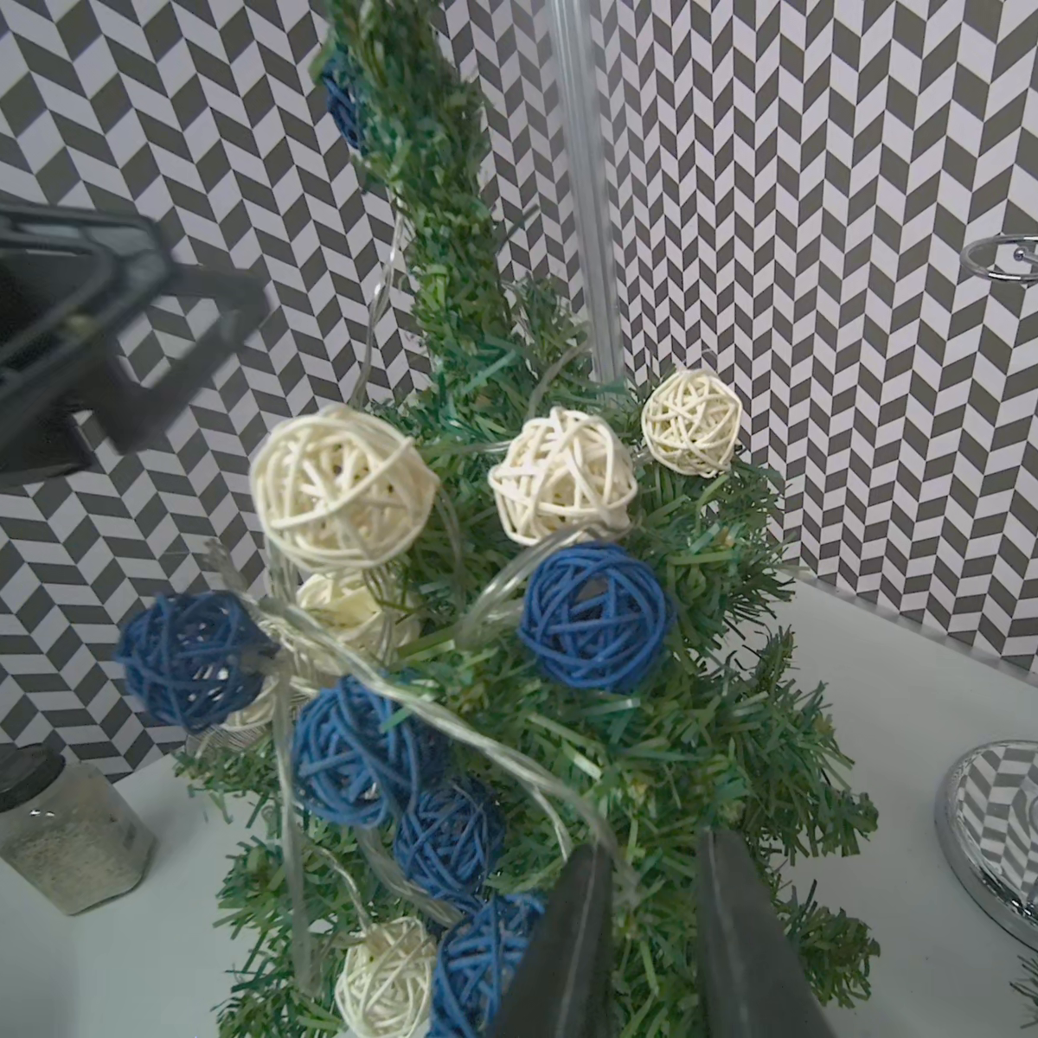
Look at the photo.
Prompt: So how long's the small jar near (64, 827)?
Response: 12 cm

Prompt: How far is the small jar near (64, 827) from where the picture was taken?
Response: 40 cm

